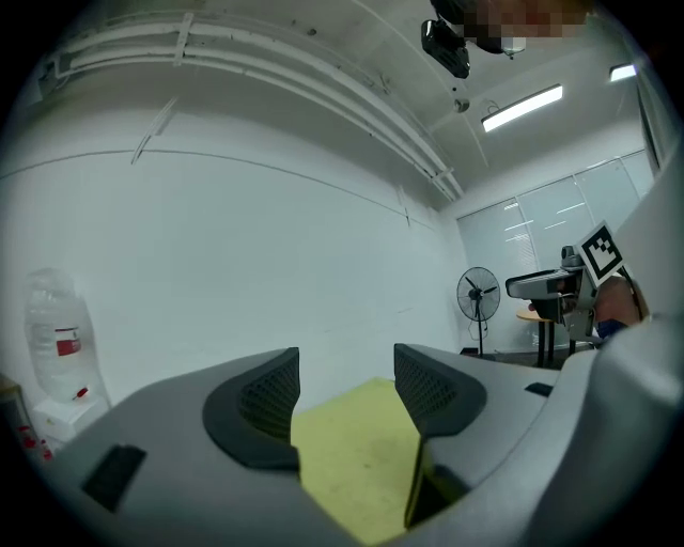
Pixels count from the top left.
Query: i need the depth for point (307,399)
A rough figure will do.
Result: About 715 mm.
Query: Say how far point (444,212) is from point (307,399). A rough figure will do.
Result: About 3279 mm.
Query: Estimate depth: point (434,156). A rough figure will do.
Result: About 1497 mm.
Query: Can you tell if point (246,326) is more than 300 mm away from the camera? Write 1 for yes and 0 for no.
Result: 1
